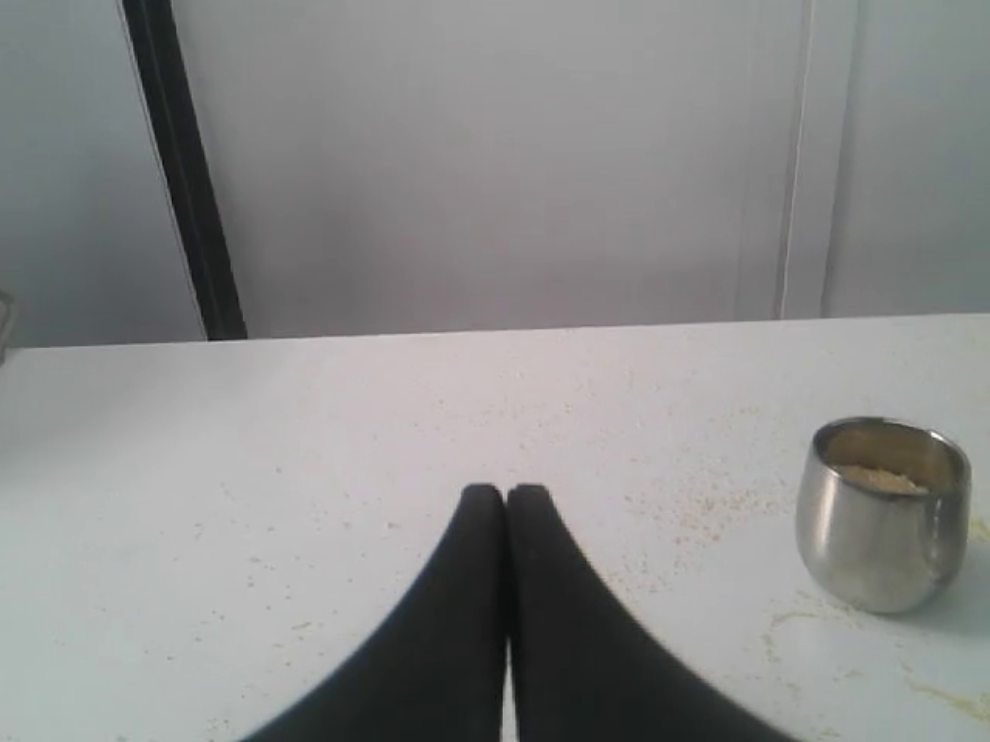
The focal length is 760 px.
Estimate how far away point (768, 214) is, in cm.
104.0
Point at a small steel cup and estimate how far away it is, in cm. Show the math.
Position in the image: (885, 549)
Opposite edges: (873, 611), (891, 421)
Size in pixels = √((891 − 873)² + (611 − 421)²) = 191 px
True size ≈ 9.2 cm
Depth = focal length × true size ÷ size in pixels = 760 × 9.2 ÷ 191 = 36.6 cm
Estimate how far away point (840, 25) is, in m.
0.927
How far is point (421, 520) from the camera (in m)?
0.459
